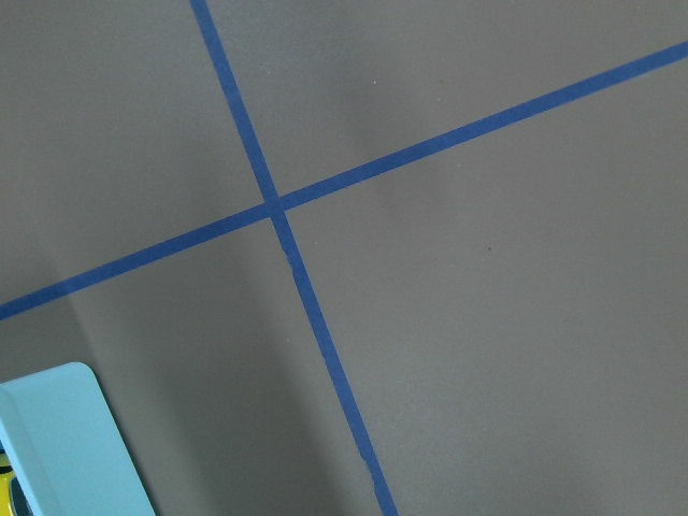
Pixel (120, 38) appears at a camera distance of 33.8 cm.
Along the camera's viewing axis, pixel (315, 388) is 34.5 cm out.
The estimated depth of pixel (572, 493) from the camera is 34.6 cm.
